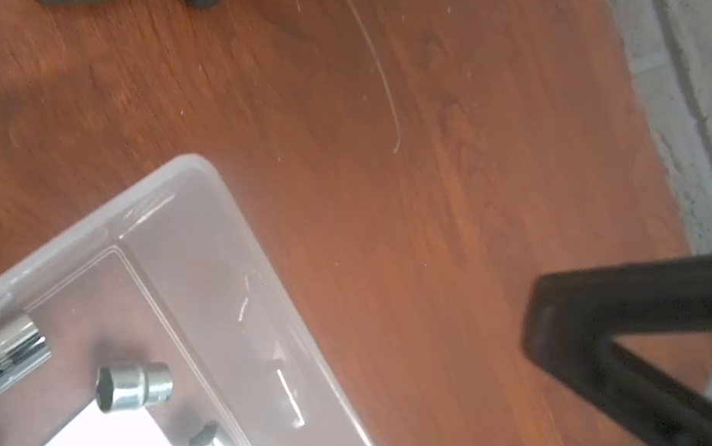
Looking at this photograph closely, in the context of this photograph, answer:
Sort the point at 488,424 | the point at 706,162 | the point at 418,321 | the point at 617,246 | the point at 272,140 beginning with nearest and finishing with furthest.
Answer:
the point at 272,140, the point at 418,321, the point at 488,424, the point at 617,246, the point at 706,162

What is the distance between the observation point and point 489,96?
0.358 m

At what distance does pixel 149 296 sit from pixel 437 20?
0.769 feet

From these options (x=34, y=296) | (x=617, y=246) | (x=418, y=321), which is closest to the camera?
(x=34, y=296)

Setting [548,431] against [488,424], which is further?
[548,431]

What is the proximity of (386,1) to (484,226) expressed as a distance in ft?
0.434

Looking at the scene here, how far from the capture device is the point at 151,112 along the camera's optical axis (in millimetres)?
201

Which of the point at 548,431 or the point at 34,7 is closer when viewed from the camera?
the point at 34,7

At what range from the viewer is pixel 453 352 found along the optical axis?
30.0cm

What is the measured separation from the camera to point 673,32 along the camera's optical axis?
1.622 ft

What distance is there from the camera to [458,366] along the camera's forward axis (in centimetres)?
30.1

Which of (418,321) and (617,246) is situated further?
(617,246)

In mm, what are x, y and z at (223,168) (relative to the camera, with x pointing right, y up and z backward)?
(-58, 22, -219)

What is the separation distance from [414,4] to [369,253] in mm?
143

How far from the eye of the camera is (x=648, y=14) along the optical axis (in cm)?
49.5

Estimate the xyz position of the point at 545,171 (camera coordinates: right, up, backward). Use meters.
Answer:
(0.118, 0.029, -0.389)

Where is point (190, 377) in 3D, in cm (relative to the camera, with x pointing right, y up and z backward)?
(-6.6, -5.8, -19.3)

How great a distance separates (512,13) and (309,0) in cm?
17.4

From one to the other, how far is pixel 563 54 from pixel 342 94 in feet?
0.710

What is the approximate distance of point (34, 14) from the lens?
17.6 cm

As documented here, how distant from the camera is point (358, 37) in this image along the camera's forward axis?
0.287 meters

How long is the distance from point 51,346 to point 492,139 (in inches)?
11.03

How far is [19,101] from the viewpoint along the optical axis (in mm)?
168
